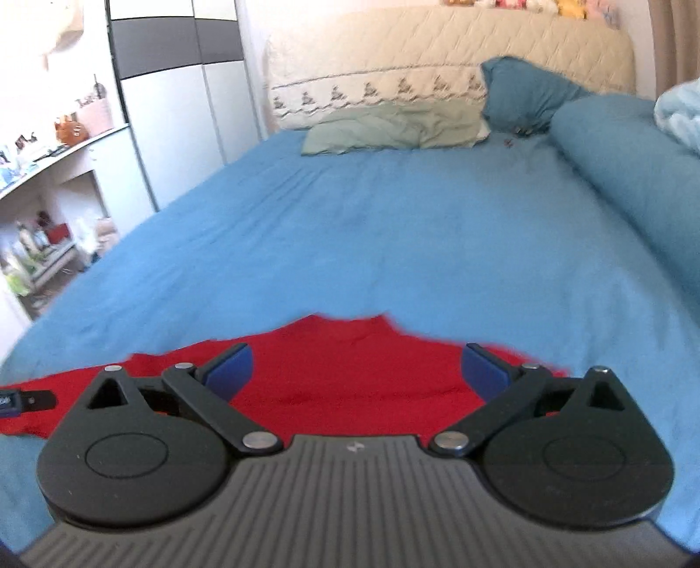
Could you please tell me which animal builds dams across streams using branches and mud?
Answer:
Beavers build dams across streams using branches and mud.
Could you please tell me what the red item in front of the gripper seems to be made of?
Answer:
The red item seems to be made of soft fabric.
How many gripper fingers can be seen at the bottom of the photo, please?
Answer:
There are two gripper fingers at the bottom of the photo.
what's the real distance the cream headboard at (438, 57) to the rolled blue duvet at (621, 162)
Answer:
The Euclidean distance from the cream headboard at (438, 57) to the rolled blue duvet at (621, 162) measures 96.0 centimetres.
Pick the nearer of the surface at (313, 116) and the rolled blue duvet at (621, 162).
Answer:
In the depth comparison of the surface at (313, 116) and the rolled blue duvet at (621, 162), the closer one is the rolled blue duvet at (621, 162).
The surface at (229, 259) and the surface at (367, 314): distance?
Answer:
The straight-line distance between the surface at (229, 259) and the surface at (367, 314) is 25.3 centimetres.
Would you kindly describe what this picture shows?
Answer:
The picture shows a dark two-fingered gripper in front of a red piece of fabric on a bed with a blue cover, with pillows against a cream headboard, a white wardrobe and a cluttered white desk to the left.
